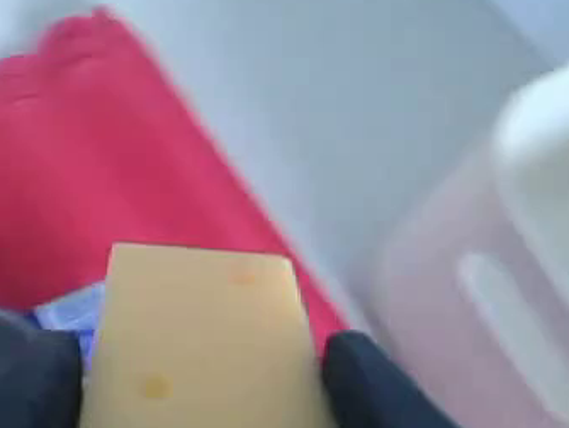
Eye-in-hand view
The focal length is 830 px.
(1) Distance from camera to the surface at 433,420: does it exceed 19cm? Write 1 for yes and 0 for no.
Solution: 0
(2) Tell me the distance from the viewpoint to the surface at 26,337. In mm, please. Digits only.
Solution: 314
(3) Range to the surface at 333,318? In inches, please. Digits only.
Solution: 17.2
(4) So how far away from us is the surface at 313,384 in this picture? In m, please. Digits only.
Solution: 0.115
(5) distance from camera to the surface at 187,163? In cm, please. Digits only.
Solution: 44.8
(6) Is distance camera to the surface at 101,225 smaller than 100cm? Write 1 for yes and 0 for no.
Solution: 1
